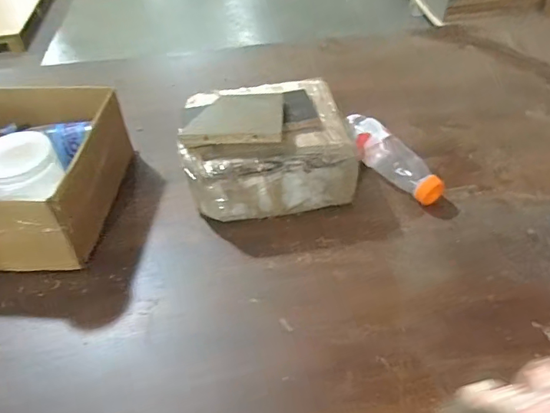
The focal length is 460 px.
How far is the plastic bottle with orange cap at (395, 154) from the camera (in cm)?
68.6
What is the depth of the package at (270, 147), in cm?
66.4
